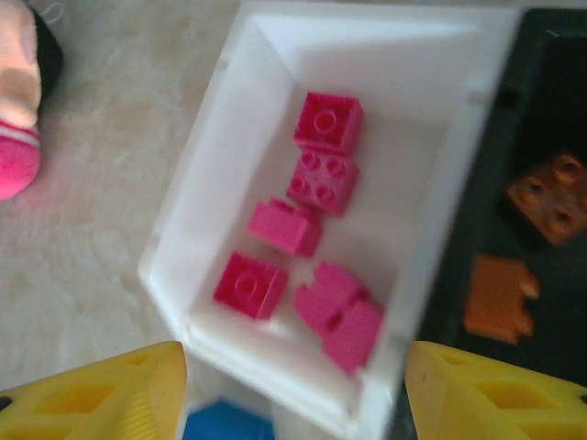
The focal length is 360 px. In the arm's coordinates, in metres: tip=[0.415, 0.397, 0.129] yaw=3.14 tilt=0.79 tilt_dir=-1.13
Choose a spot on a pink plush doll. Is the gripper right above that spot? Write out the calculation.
Pink plush doll: at (19, 68)
Spot straight below the gripper: (363, 339)
Gap right in the picture ≈ -0.269 m
Gap up in the picture ≈ 0.210 m
Picture right, in the arm's axes = (cos(yaw), sin(yaw)) = (cos(3.14), sin(3.14)) = (-1.000, 0.002)
Picture up, in the arm's axes = (-sin(yaw), cos(yaw)) = (-0.002, -1.000)
Move = gap right × picture right + gap up × picture up = -0.269 × (-1.000, 0.002) + 0.210 × (-0.002, -1.000) = (0.269, -0.211) m
Target = tip + move = (0.415, 0.397) + (0.269, -0.211) = (0.684, 0.186) m
Distance to move = √(0.269² + (-0.211)²) = 0.342 m
Lined up (within 0.02 m)? 0.342 ≥ 0.02, so no
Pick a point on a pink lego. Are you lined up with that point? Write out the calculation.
Pink lego: at (251, 286)
Spot straight below the gripper: (363, 339)
Gap right in the picture ≈ -0.064 m
Gap up in the picture ≈ 0.027 m
Picture right, in the arm's axes = (cos(yaw), sin(yaw)) = (cos(3.14), sin(3.14)) = (-1.000, 0.002)
Picture up, in the arm's axes = (-sin(yaw), cos(yaw)) = (-0.002, -1.000)
Move = gap right × picture right + gap up × picture up = -0.064 × (-1.000, 0.002) + 0.027 × (-0.002, -1.000) = (0.064, -0.027) m
Target = tip + move = (0.415, 0.397) + (0.064, -0.027) = (0.479, 0.370) m
Distance to move = √(0.064² + (-0.027)²) = 0.069 m
Lined up (within 0.02 m)? 0.069 ≥ 0.02, so no
